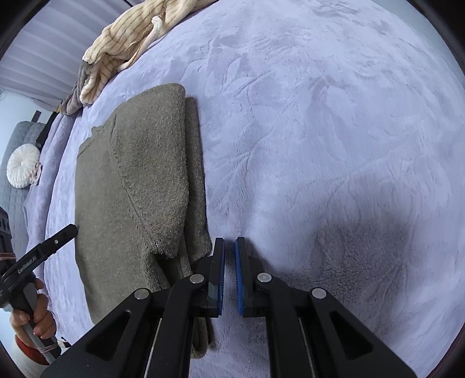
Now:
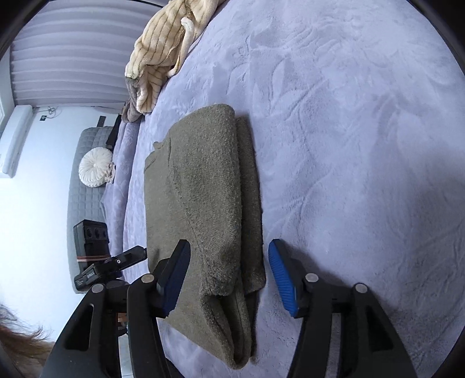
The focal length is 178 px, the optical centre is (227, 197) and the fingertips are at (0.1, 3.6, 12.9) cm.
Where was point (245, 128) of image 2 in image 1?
[193, 106]
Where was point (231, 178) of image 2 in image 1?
[178, 140]
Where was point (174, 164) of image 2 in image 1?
[119, 133]
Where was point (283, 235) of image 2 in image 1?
[231, 188]
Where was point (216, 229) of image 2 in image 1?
[157, 191]
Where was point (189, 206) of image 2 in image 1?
[128, 173]
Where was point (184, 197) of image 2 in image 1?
[125, 164]
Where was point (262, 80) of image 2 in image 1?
[219, 69]
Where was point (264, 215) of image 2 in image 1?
[207, 179]
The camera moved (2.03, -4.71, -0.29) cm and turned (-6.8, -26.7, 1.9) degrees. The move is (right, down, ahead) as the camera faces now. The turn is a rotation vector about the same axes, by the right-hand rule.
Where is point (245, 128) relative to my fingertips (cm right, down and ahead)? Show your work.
In image 1: (193, 106)
Lens distortion: too large to triangulate
Estimated depth ≈ 14.2 cm
Right of the camera ≈ 1.5 cm
Down from the camera ≈ -5.8 cm
Offset = (right, down, depth) - fingertips = (1.5, -5.8, 14.2) - (0.1, 3.6, 12.9) = (1.4, -9.4, 1.3) cm
Between the fingers? no
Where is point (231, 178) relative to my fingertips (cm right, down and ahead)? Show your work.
In image 1: (178, 140)
Lens distortion: small
Corrected for the turn = (178, 140) rotated by (6.8, 26.7, -1.9) degrees = (260, 117)
Disparity in y = 117 - 178 = -61 px
Pixels from centre = 117 - 197 = -80 px
Depth = (focal length × move down - pixels from centre × move ahead) / disparity = (178 × (-4.71) - (-80) × (-0.29)) / (-61) = (-838.38 - 23.2) / (-61) = -861.58 / (-61) = 14.1 cm
Right of the camera = (x - centre x) × depth / focal length = (231 - 227) × 14.1 / 178 = 0.3 cm
Down from the camera = (y - centre y) × depth / focal length = (178 - 197) × 14.1 / 178 = -1.5 cm
Offset = (right, down, depth) - fingertips = (0.3, -1.5, 14.1) - (0.1, 3.6, 12.9) = (0.2, -5.1, 1.2) cm
Between the fingers? no
